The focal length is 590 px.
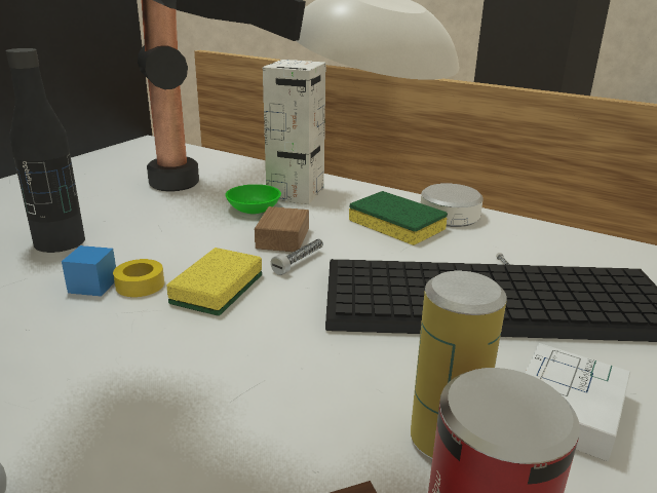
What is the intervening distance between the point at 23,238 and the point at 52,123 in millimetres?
170

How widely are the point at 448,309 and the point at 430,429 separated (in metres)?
0.100

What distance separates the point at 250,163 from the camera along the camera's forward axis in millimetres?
1037

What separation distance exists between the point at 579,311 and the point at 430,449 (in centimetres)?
25.1

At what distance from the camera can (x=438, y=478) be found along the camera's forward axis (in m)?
0.334

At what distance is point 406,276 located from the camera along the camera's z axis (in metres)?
0.650

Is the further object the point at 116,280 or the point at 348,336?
the point at 116,280

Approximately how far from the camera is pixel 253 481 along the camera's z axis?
411mm

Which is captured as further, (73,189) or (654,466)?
(73,189)

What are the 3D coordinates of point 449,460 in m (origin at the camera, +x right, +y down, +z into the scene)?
(0.065, 0.115, 0.319)

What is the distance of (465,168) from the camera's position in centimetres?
104.7

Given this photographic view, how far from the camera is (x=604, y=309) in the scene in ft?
1.937

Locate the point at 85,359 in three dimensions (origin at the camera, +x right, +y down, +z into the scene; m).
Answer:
(-0.218, 0.102, 0.530)

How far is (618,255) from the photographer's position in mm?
739

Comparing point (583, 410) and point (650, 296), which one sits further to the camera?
point (650, 296)

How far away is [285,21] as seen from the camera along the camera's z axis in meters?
0.273

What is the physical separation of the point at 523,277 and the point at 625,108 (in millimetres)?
406

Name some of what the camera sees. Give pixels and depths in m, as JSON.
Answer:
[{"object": "sponge", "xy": [397, 217], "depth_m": 0.770}, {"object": "block", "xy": [89, 270], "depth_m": 0.616}, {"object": "bowl", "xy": [380, 37], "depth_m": 0.270}, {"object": "can", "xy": [453, 342], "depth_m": 0.381}]
